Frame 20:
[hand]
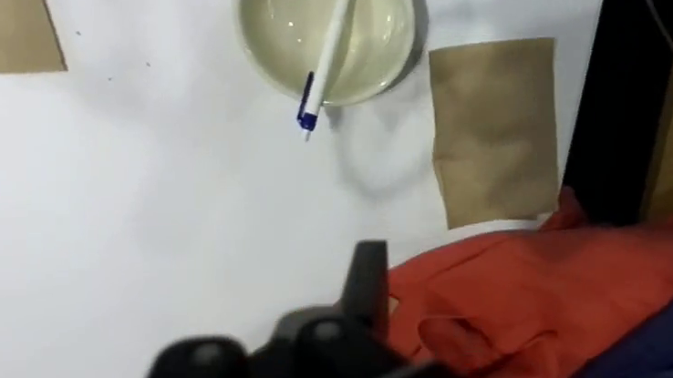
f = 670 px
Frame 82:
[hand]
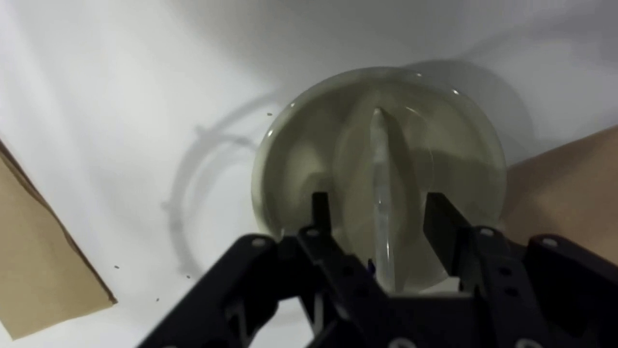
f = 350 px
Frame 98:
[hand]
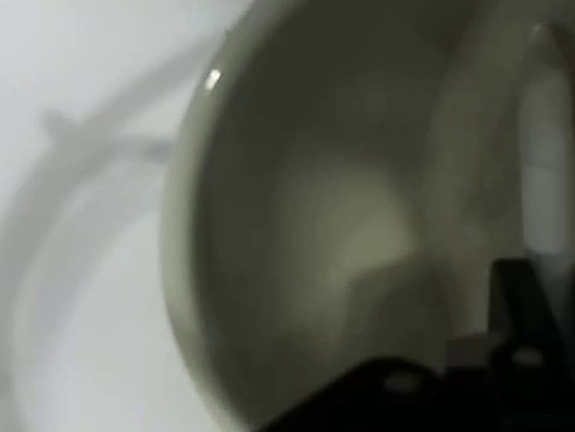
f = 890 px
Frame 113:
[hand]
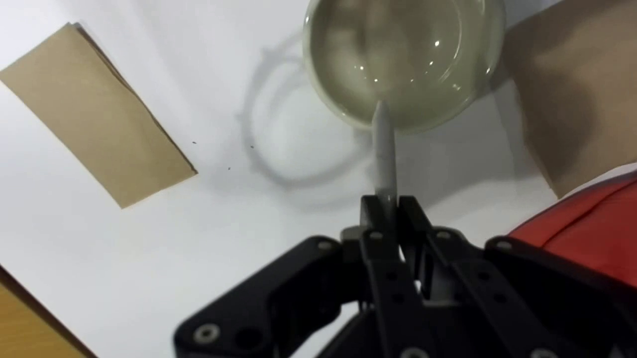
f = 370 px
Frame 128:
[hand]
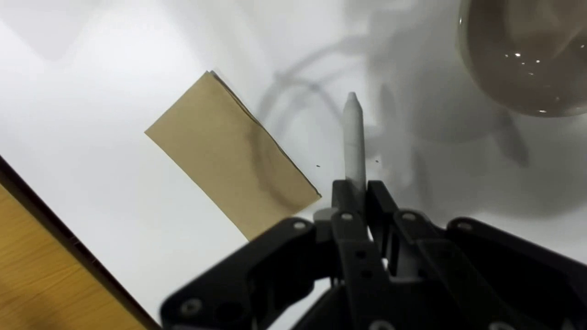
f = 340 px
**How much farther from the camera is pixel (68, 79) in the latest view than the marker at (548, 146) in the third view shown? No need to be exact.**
17 cm.

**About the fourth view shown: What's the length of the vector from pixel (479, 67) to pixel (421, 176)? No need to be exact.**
Approx. 13 cm.

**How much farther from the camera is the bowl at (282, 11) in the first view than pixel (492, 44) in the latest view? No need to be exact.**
29 cm.

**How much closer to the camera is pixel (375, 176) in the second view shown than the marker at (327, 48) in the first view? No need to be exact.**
30 cm.

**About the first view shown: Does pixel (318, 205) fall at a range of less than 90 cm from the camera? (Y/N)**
Y.

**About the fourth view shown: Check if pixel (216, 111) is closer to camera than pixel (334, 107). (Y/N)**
N.

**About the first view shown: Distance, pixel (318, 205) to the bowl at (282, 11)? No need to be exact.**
Approx. 18 cm.

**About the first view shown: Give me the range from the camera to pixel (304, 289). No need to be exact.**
Approx. 69 cm.

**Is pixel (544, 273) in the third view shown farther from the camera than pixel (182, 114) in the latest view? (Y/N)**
N.

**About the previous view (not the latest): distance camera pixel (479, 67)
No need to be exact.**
Approx. 27 cm.

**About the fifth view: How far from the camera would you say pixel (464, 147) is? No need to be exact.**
Approx. 31 cm.

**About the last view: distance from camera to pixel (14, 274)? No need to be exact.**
Approx. 47 cm.

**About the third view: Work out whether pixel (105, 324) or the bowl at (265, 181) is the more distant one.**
Pixel (105, 324).

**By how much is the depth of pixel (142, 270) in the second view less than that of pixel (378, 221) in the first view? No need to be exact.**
35 cm.

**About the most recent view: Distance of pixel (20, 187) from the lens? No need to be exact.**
Approx. 41 cm.

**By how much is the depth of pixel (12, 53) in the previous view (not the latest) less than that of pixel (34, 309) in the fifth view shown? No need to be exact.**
18 cm.

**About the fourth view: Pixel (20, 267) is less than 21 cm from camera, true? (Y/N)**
N.

